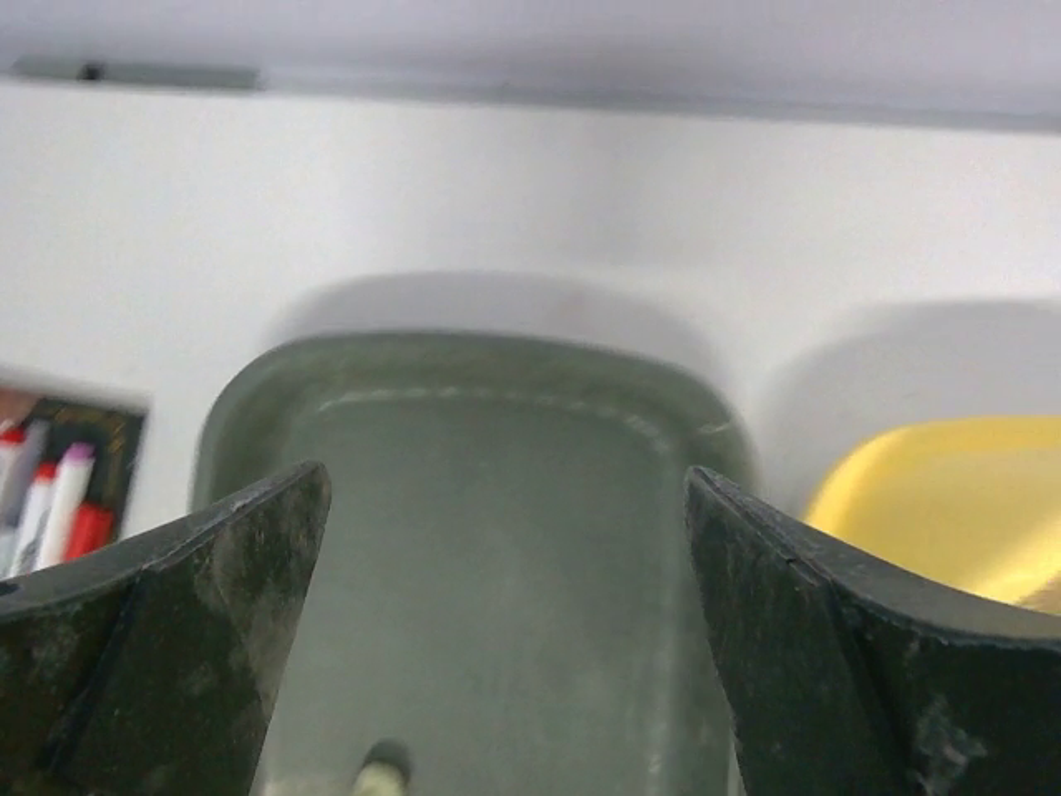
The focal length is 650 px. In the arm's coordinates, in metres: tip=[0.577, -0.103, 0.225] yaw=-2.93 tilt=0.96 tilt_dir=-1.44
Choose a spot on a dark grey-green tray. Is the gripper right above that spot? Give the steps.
Dark grey-green tray: at (498, 498)
Going straight down, the gripper lands at: (495, 468)
Gap right in the picture ~ 0.002 m
Gap up in the picture ~ -0.017 m
Picture right, in the arm's axes = (cos(yaw), sin(yaw)) = (cos(-2.93), sin(-2.93)) = (-0.978, -0.210)
Picture up, in the arm's axes = (-sin(yaw), cos(yaw)) = (0.210, -0.978)
Move = gap right * picture right + gap up * picture up = 0.002 * (-0.978, -0.210) + (-0.017) * (0.210, -0.978) = (-0.006, 0.016) m
New position = tip + move = (0.577, -0.103) + (-0.006, 0.016) = (0.571, -0.087) m
Length of the move = sqrt((-0.006)**2 + 0.016**2) = 0.017 m
Lined up (within 0.02 m)? 0.017 < 0.02, so yes
